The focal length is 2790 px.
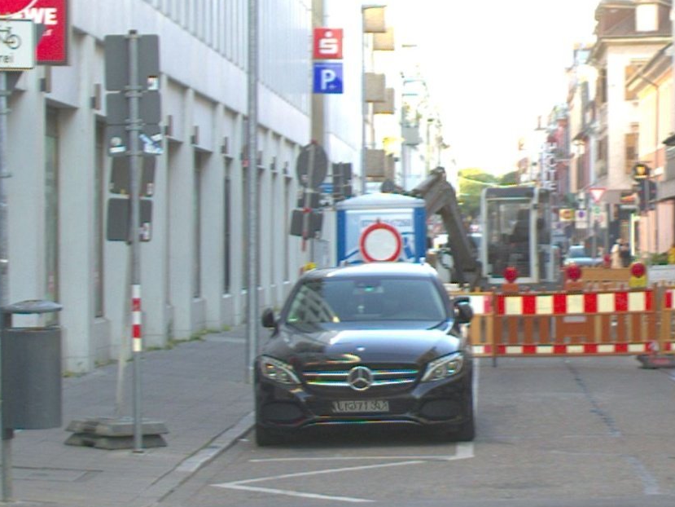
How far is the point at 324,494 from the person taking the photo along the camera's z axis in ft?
59.5

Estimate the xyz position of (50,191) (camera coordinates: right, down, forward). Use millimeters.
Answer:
(-2925, -633, 28440)

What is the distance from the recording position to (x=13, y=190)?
92.6 feet

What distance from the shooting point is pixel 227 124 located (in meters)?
46.4

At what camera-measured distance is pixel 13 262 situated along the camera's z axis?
28379 millimetres

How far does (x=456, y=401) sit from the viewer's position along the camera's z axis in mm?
22196

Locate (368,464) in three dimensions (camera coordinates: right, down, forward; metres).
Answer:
(0.23, 1.54, 20.56)

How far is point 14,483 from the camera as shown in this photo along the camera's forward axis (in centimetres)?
1847

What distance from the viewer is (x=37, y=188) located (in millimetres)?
28445

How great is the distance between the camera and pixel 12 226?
28276 millimetres

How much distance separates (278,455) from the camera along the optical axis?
2182 cm

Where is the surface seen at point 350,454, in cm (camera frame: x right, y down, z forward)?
(10, 154, 2150)

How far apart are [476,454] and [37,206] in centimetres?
854
